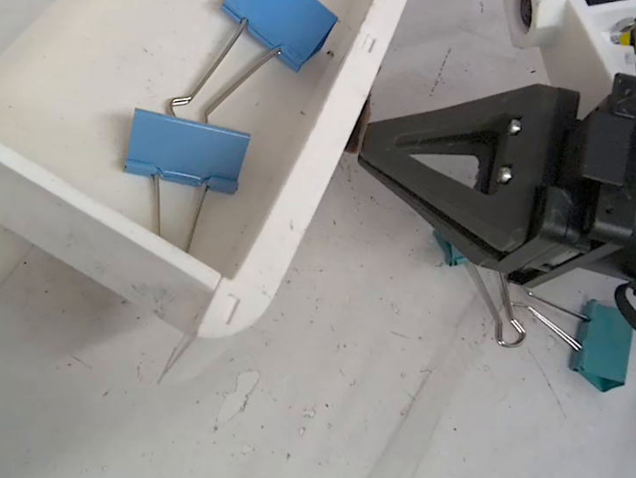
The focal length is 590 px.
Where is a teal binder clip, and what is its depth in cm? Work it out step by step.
Position in the image: (603, 342)
Edge pixels: (595, 386), (608, 304)
Apparent span = sqrt((608 - 595)^2 + (386 - 304)^2) = 83 px
Real span: about 5.3 cm
Depth = focal length * real span / apparent span = 590 * 5.3 / 83 = 37.7 cm
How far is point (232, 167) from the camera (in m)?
0.264
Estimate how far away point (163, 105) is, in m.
0.275
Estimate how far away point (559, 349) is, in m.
0.380
